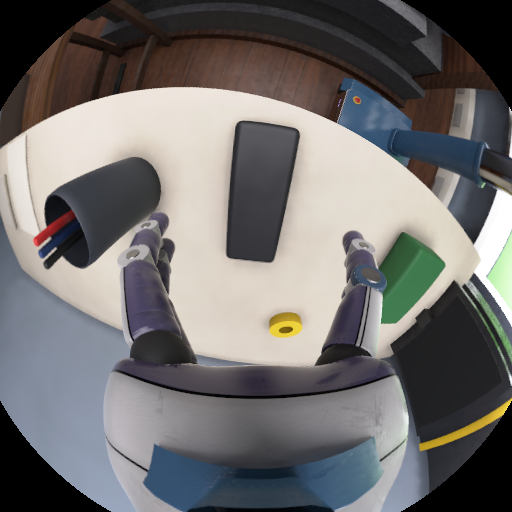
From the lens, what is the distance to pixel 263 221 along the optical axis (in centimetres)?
21.0

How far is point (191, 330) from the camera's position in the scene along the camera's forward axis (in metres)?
0.398

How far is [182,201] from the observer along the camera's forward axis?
0.212 metres

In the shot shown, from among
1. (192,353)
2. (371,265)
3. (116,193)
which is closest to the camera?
(192,353)

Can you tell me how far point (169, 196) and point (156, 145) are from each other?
0.072 metres

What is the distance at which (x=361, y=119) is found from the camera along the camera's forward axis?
0.631 metres

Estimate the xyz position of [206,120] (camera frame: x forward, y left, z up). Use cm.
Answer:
(15.4, 5.6, 15.3)

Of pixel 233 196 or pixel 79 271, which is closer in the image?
pixel 233 196

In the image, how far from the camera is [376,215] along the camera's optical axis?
21.6cm

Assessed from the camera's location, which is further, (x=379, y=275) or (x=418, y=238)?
(x=418, y=238)

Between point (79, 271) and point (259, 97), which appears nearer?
point (259, 97)

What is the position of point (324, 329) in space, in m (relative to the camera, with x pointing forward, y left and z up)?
(0.389, -0.169, -0.181)

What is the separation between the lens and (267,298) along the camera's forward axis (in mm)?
317

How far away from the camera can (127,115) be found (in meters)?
0.134

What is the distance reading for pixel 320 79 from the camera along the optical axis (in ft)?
2.216

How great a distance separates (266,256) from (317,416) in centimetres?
22.1

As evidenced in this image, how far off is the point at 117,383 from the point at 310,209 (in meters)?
0.236

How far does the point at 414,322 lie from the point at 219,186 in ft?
2.393

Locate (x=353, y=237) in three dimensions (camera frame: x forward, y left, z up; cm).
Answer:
(11.5, -7.1, 1.3)

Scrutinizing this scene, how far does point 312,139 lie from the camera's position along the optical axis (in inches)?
6.52

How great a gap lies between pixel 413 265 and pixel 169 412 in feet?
1.020

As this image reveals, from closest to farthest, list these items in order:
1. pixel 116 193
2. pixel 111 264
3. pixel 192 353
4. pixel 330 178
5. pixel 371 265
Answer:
pixel 192 353 < pixel 371 265 < pixel 116 193 < pixel 330 178 < pixel 111 264

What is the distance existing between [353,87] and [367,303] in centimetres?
120.1
